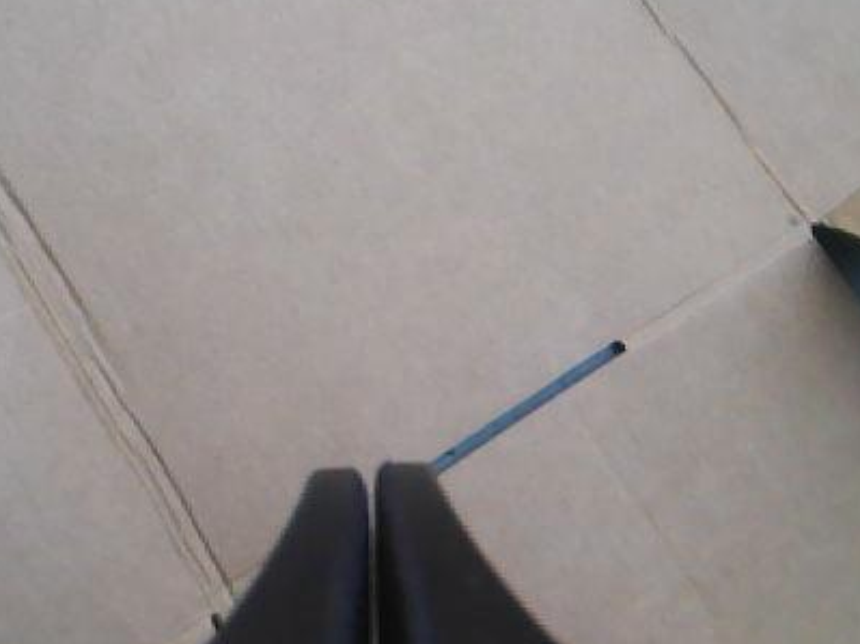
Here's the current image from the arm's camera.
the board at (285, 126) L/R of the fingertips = left
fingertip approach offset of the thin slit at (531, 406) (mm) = 141
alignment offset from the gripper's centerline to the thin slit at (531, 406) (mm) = right 43, then down 58
